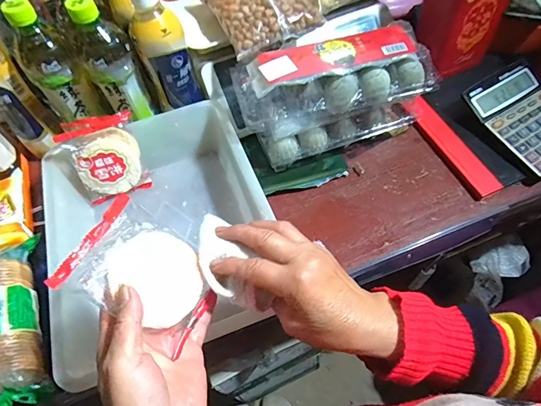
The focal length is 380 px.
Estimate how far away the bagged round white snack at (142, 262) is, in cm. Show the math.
Edge pixels: (94, 225), (212, 310)
Physical size ~ 11.3 cm
Size in the image = sqrt((212 - 94)**2 + (310 - 225)**2) = 145 px
Distance from the camera = focal length * physical size / size in the image = 380 * 11.3 / 145 = 29.6 cm
